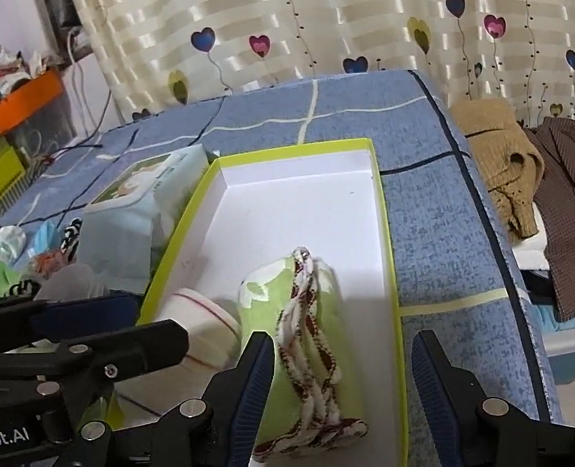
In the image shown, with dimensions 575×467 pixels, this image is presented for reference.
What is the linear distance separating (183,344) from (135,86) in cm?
69.9

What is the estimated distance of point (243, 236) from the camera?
0.951ft

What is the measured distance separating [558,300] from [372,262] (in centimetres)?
44.7

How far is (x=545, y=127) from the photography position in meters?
0.60

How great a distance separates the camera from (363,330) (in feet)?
0.65

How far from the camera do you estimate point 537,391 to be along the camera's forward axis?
0.13 metres

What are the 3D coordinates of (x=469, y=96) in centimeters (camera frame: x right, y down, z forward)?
(35.4, -28.2, 59.5)

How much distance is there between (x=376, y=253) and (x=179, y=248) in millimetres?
148

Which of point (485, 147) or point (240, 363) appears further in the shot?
point (485, 147)

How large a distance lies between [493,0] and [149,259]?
71.2cm

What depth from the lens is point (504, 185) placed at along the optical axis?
408 mm

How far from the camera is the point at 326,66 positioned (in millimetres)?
640

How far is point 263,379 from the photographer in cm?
10.3

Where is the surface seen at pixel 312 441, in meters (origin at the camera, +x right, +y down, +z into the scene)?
(0.008, 0.086, 0.127)

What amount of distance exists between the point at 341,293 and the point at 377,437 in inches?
3.86

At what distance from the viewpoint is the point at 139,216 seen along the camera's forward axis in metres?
0.24

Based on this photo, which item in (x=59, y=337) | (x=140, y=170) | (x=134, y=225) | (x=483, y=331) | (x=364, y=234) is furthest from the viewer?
(x=140, y=170)

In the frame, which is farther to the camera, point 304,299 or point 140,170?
point 140,170

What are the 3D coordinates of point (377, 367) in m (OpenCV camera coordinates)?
(0.048, 0.073, 0.176)

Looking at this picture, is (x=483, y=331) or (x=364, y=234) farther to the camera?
(x=364, y=234)

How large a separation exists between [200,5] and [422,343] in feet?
2.21

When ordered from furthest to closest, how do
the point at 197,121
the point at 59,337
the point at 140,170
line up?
the point at 197,121
the point at 140,170
the point at 59,337

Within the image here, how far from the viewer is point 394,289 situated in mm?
176
